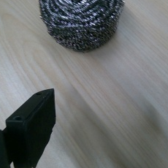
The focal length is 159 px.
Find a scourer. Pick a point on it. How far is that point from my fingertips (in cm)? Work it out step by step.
Where the fingertips would meet: at (109, 95), depth ~ 11.2 cm
Scourer: at (81, 20), depth ~ 10.0 cm
Ahead = object depth - fingertip depth = 10.0 - 11.2 = -1.2 cm
Right of the fingertips ~ -1.9 cm
Down from the fingertips ~ -4.8 cm
Distance = sqrt(ahead**2 + right**2 + down**2) = sqrt((-1.2)**2 + (-1.9)**2 + (-4.8)**2) = 5.3 cm
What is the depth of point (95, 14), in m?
0.100
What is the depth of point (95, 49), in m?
0.133
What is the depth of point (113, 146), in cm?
11.5
